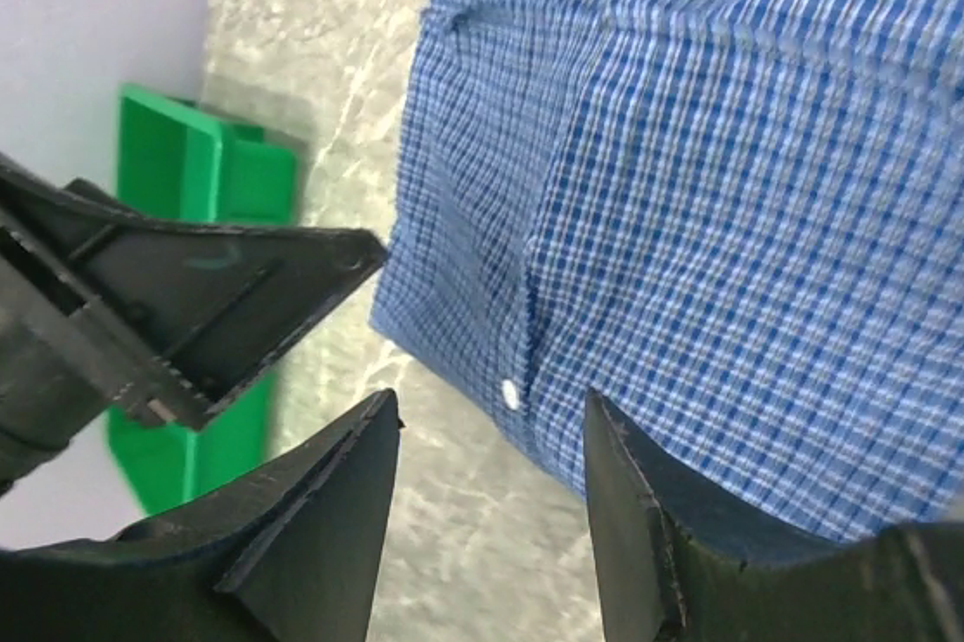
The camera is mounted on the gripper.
Input: Which vertical direction in the frame gets the white button at [511, 398] over to the blue checked shirt at [727, 163]?
Output: Up
Input: Across the image, toward the white button at [511, 398], which way does the blue checked shirt at [727, 163] need to go? Left or right?
Output: Left
